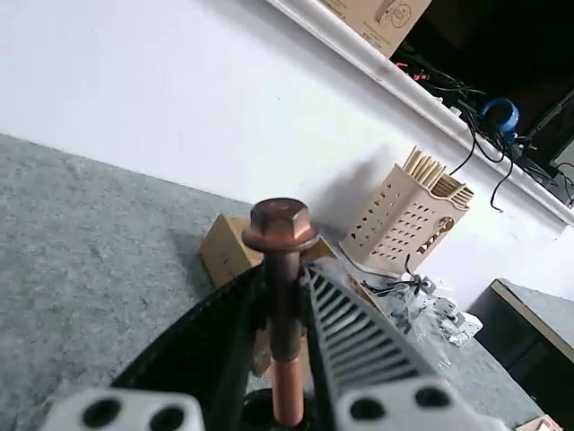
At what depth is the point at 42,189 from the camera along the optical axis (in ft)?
1.165

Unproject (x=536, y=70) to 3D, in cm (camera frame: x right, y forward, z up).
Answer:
(65.9, 106.8, 38.2)

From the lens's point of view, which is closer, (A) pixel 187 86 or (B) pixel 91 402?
(B) pixel 91 402

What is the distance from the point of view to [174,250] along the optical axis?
15.32 inches

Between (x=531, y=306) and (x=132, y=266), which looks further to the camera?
(x=531, y=306)

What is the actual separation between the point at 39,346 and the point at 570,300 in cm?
197.8

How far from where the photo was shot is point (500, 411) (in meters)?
0.490

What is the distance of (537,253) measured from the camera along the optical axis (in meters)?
1.250

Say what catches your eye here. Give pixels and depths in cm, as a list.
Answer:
- beige perforated holder (408, 215): 58.8 cm

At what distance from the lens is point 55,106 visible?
40.4 centimetres

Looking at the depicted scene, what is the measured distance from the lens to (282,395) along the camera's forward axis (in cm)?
14.1

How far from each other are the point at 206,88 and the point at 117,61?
9.7 cm

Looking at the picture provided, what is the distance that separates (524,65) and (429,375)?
1195 millimetres

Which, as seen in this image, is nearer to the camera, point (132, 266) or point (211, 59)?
point (132, 266)

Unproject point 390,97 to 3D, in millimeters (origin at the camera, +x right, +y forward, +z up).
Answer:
(155, 609, 177)

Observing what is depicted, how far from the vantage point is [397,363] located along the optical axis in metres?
0.081

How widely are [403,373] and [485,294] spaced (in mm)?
1345

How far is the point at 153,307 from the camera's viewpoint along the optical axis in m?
0.310
